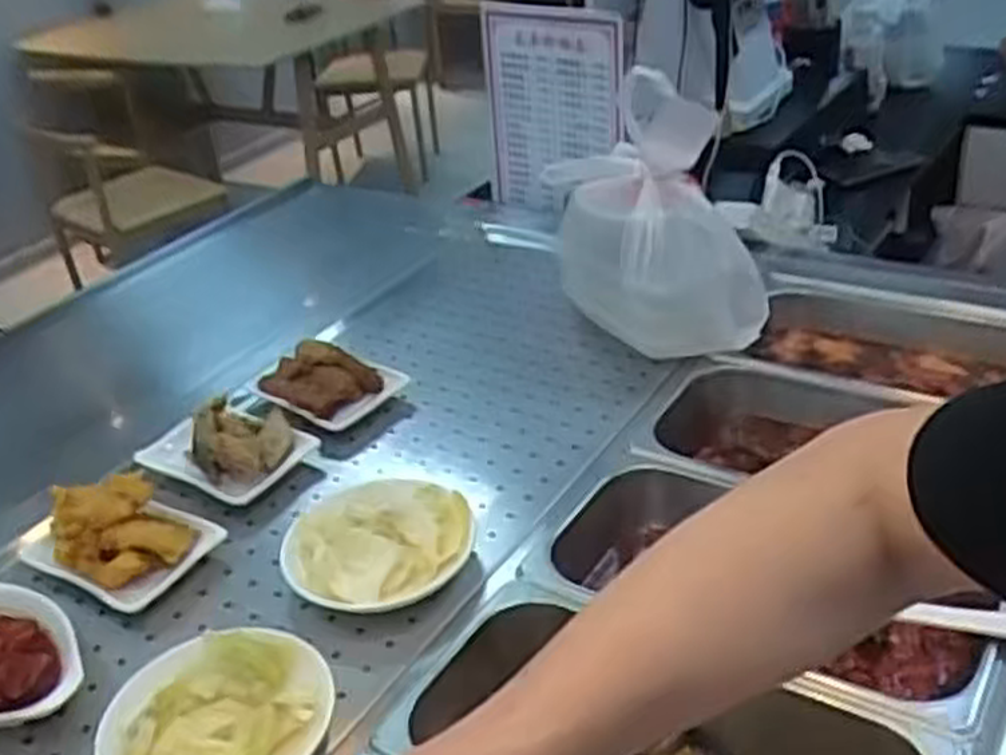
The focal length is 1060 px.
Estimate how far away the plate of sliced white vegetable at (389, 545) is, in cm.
79.6
